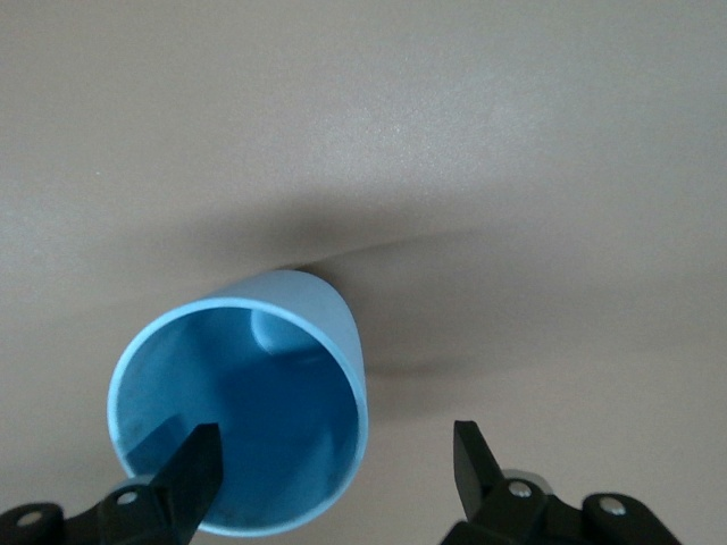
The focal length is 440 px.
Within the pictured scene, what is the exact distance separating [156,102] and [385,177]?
122 mm

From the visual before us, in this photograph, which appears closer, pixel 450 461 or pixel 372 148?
pixel 372 148

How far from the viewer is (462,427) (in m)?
0.144

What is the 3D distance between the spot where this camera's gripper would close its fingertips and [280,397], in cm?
5.7

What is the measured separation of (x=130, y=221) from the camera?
231 millimetres

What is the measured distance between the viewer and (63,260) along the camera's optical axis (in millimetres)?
235

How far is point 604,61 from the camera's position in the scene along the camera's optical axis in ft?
0.697

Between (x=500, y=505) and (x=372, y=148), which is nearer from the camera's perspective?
(x=500, y=505)

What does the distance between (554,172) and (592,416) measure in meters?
0.138

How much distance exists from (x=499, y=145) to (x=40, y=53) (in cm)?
23.3

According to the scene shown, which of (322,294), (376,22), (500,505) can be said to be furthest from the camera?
(376,22)

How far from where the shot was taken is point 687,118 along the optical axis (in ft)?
0.710

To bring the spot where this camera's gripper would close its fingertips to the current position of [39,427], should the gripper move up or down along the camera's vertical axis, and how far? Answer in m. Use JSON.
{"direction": "down", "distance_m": 0.029}

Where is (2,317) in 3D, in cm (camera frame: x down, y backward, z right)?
(2.4, -24.1, -20.1)

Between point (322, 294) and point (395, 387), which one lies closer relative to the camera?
point (322, 294)

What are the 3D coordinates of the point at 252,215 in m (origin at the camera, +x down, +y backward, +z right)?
(-0.031, -0.229, -0.059)

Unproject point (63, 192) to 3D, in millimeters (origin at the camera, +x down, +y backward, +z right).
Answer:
(-43, -228, -159)

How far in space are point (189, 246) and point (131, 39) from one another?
10.5cm

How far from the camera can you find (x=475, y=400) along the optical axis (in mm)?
245

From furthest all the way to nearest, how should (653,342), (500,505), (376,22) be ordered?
(653,342) > (376,22) > (500,505)

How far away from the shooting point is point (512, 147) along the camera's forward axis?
0.221 meters

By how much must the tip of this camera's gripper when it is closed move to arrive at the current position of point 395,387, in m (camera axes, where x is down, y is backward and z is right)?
(0.003, -0.081, 0.027)

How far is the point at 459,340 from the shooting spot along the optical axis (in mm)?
239

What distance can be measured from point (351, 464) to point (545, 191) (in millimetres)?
166

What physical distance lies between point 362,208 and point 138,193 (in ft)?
0.386

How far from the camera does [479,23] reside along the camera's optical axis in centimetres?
21.0

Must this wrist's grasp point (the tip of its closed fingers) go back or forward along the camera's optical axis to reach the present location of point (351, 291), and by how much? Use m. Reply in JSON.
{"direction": "forward", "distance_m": 0.072}
